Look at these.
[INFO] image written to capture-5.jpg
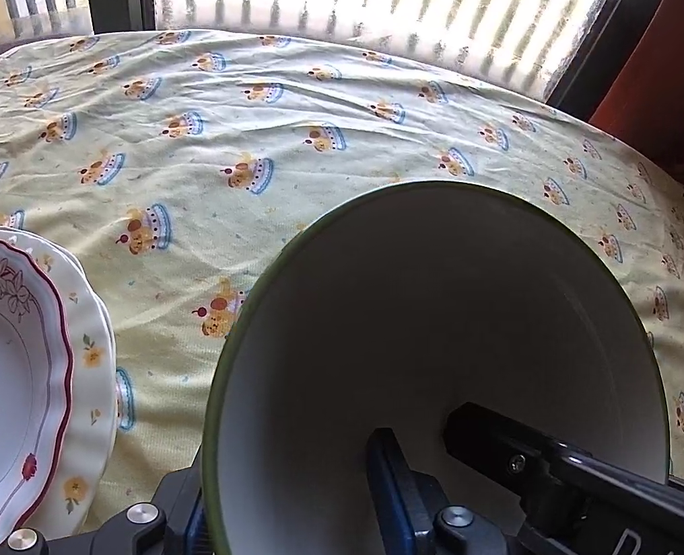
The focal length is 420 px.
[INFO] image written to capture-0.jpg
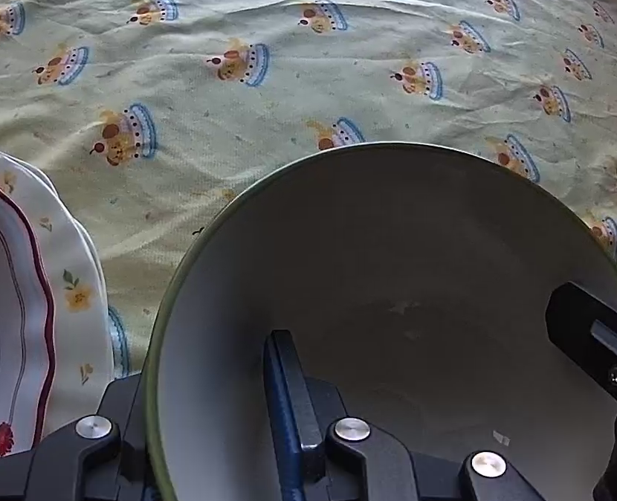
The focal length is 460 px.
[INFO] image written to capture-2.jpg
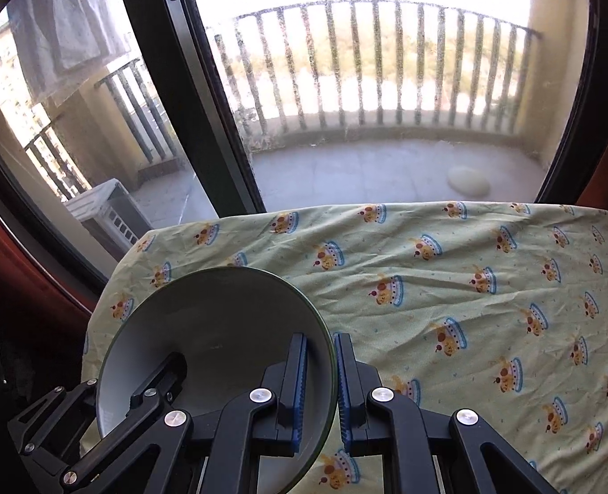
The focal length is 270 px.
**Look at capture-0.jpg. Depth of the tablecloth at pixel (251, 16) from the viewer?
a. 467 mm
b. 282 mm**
b. 282 mm

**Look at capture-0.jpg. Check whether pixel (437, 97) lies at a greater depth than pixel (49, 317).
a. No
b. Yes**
b. Yes

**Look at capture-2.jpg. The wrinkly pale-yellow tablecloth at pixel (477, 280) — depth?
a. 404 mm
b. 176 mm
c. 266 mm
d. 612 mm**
c. 266 mm

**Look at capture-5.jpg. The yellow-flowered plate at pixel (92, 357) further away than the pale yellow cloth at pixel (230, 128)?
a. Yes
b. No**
b. No

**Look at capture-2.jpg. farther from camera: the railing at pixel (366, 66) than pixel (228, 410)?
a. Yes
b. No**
a. Yes

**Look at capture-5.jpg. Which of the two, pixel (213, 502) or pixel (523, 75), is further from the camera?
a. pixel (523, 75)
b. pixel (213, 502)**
a. pixel (523, 75)

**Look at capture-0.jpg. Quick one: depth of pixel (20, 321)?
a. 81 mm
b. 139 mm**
b. 139 mm

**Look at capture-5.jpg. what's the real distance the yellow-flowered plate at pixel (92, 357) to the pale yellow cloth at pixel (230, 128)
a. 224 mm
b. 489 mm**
a. 224 mm

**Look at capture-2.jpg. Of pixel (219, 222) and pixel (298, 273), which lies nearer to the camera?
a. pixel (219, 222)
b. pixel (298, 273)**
b. pixel (298, 273)

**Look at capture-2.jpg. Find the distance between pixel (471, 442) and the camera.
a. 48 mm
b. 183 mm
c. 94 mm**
a. 48 mm

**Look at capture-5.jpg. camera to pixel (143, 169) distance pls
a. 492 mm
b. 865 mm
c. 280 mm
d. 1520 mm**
c. 280 mm

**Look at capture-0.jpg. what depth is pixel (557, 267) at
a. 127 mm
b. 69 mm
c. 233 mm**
a. 127 mm

